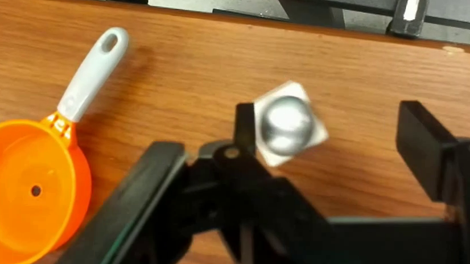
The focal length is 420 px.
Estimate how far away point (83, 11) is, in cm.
29.7
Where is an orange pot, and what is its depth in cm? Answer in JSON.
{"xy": [19, 194], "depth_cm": 28.4}
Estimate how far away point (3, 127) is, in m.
0.271
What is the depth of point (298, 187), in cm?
24.4
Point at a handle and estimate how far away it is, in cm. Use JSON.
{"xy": [107, 52], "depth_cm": 25.8}
